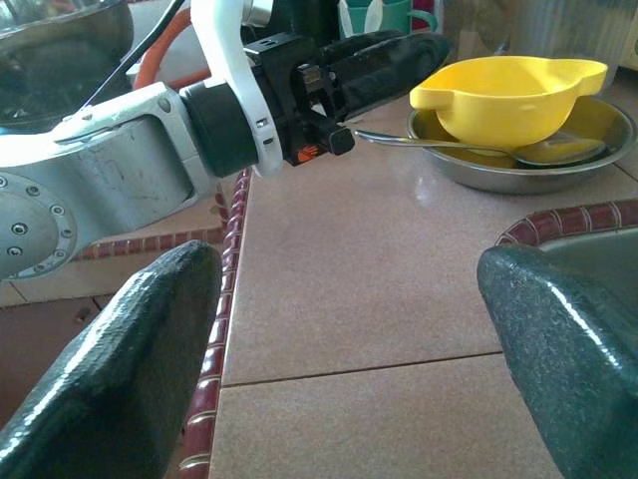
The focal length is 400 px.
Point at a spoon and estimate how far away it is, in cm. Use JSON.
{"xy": [554, 152], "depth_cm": 30.1}
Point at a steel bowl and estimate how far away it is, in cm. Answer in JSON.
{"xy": [594, 119], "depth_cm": 31.0}
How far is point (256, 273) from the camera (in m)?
0.260
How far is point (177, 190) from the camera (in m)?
0.185
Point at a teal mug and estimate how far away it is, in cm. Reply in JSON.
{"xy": [395, 22], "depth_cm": 42.0}
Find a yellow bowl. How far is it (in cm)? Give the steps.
Pixel: (503, 102)
Edges: (410, 97), (573, 105)
Size in pixels = sqrt((573 - 410)^2 + (105 - 97)^2) = 163 px
Real size ≈ 11.8 cm
Distance from the camera = focal length * real size / size in pixels = 400 * 11.8 / 163 = 29.0 cm
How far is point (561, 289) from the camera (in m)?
0.070
